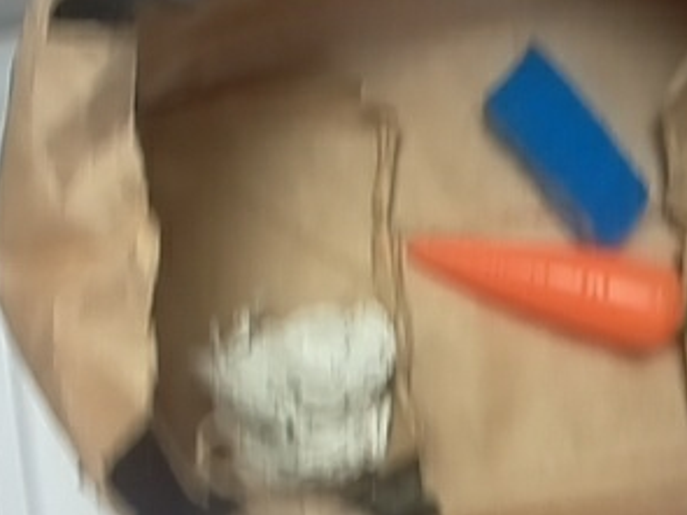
What is the true 3D distance from point x=648, y=47 to point x=564, y=450 (centimeters)? 15.1
What is the true 3D distance from point x=585, y=196 to point x=359, y=194 (centimeters)? 8.0
What is the true 3D distance from point x=539, y=413 to point x=588, y=210 (centimeters)? 7.3
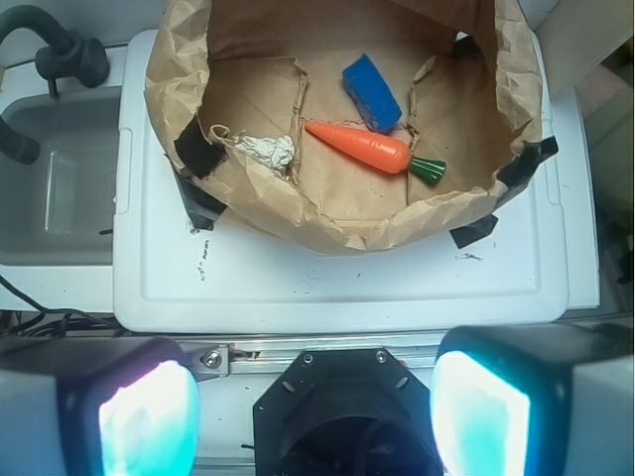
What is the true 3D distance from point x=180, y=270 to point x=363, y=272 (centimeters)? 16.4
What is the true 3D distance from point x=407, y=384 to point x=115, y=111 (centimeters)? 39.1
What is the true 3D distance from point x=60, y=124 to point x=192, y=131 (centimeters)? 30.5
